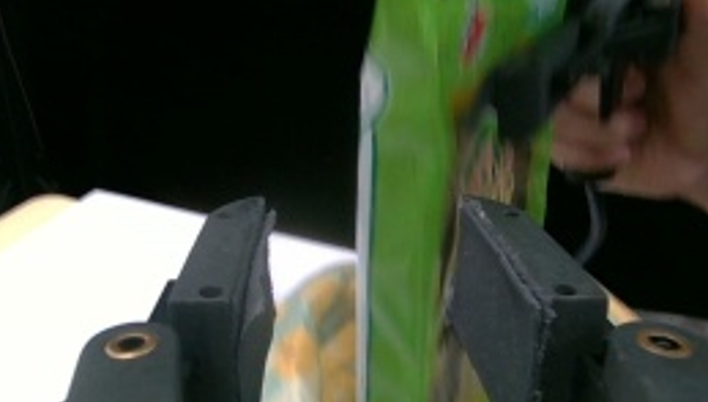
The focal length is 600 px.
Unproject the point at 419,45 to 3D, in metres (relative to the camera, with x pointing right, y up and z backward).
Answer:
(0.015, 0.036, -0.138)

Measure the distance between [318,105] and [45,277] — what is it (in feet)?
3.022

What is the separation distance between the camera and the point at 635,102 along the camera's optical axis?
0.270m

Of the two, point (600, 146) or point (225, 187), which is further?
point (225, 187)

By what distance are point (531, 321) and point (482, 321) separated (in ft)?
0.058

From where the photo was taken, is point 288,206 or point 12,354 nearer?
point 12,354

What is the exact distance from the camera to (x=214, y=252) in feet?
0.284

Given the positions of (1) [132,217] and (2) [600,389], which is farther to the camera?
(1) [132,217]

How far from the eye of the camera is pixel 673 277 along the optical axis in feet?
4.398

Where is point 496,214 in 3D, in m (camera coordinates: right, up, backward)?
(0.023, -0.002, -0.098)

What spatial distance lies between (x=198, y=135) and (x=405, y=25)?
1.384 meters

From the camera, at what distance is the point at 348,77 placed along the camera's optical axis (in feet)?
4.202

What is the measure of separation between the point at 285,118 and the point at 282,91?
66 millimetres

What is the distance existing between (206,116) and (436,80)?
1.351m

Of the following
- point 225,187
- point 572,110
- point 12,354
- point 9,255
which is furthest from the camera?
point 225,187

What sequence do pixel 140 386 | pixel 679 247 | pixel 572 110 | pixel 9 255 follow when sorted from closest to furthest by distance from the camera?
pixel 140 386
pixel 572 110
pixel 9 255
pixel 679 247

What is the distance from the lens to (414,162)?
142 mm

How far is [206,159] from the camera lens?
1.484m

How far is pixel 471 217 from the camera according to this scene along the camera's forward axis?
0.099m

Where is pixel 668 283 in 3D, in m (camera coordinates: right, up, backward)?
(0.687, -0.181, -1.352)

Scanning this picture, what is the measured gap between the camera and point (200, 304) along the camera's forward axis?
7.3 centimetres

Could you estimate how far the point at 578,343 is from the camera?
0.074 meters
